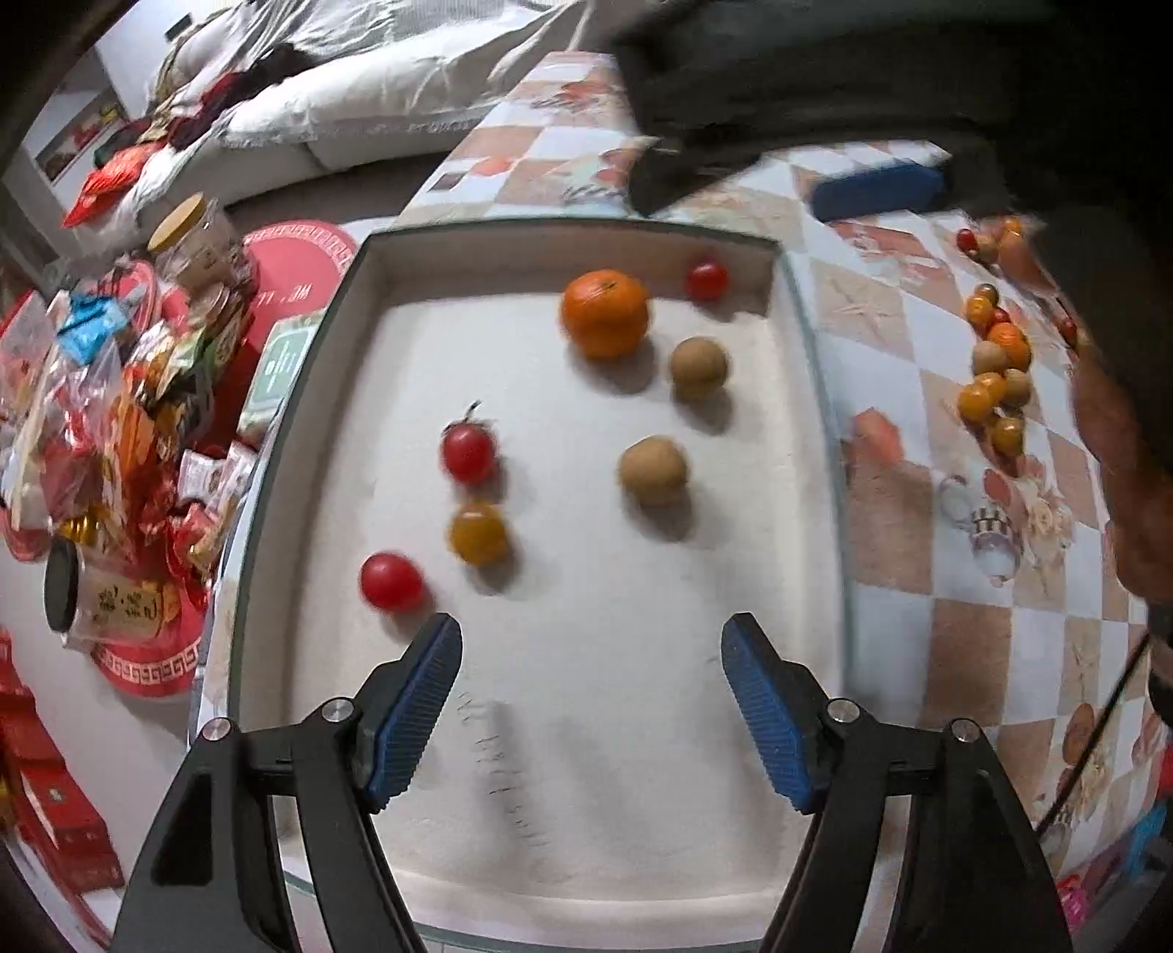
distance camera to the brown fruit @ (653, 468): 15 cm
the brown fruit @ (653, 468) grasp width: 2 cm
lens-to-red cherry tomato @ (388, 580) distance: 14 cm
